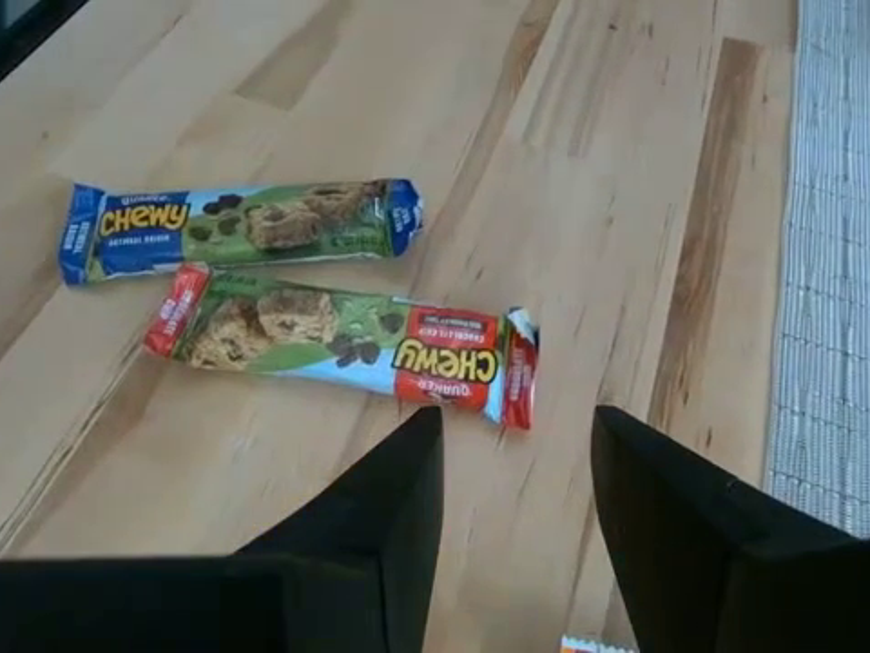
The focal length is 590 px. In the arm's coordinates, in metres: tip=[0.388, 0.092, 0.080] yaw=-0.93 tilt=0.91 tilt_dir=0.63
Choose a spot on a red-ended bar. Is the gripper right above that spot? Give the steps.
Red-ended bar: at (345, 340)
Going straight down, the gripper lands at: (487, 535)
Offset right in the picture ≈ -0.046 m
Offset up in the picture ≈ 0.058 m
Picture right, in the arm's axes = (cos(yaw), sin(yaw)) = (cos(-0.93), sin(-0.93)) = (0.598, -0.802)
Picture up, in the arm's axes = (-sin(yaw), cos(yaw)) = (0.802, 0.598)
Move = offset right × picture right + offset up × picture up = -0.046 × (0.598, -0.802) + 0.058 × (0.802, 0.598) = (0.019, 0.072) m
New position = tip + move = (0.388, 0.092) + (0.019, 0.072) = (0.407, 0.164) m
Distance to move = √(0.019² + 0.072²) = 0.074 m
Lined up (within 0.02 m)? 0.074 ≥ 0.02, so no
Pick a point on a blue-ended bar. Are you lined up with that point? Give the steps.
Blue-ended bar: at (234, 222)
Going straight down, the gripper lands at: (487, 535)
Offset right in the picture ≈ -0.093 m
Offset up in the picture ≈ 0.108 m
Picture right, in the arm's axes = (cos(yaw), sin(yaw)) = (cos(-0.93), sin(-0.93)) = (0.598, -0.802)
Picture up, in the arm's axes = (-sin(yaw), cos(yaw)) = (0.802, 0.598)
Move = offset right × picture right + offset up × picture up = -0.093 × (0.598, -0.802) + 0.108 × (0.802, 0.598) = (0.031, 0.139) m
New position = tip + move = (0.388, 0.092) + (0.031, 0.139) = (0.419, 0.231) m
Distance to move = √(0.031² + 0.139²) = 0.142 m
Lined up (within 0.02 m)? 0.142 ≥ 0.02, so no
